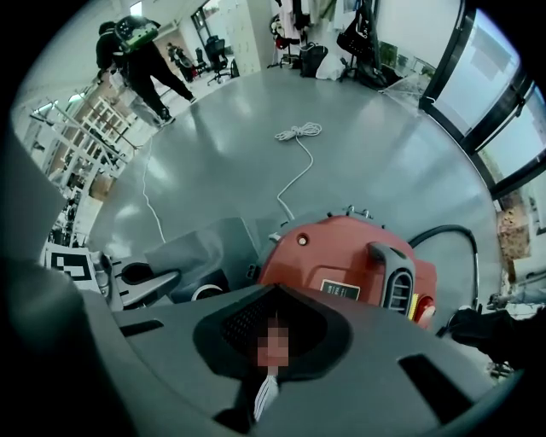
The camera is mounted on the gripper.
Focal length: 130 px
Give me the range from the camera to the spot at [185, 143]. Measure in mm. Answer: 837 mm from the camera.
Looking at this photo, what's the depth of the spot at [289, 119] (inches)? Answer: The depth is 29.7 in.
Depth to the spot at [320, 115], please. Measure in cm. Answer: Around 74.2 cm.
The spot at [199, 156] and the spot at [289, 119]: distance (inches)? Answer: Close to 26.3 in.
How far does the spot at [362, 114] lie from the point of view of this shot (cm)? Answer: The depth is 72.3 cm.
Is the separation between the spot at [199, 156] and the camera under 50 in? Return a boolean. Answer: True
